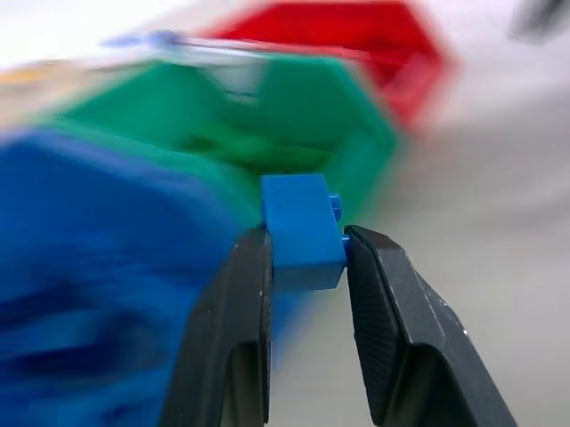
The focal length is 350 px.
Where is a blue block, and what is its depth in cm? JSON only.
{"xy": [302, 229], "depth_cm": 9.3}
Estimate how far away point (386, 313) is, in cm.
6.3
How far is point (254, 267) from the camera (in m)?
0.072
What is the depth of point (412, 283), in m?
0.067
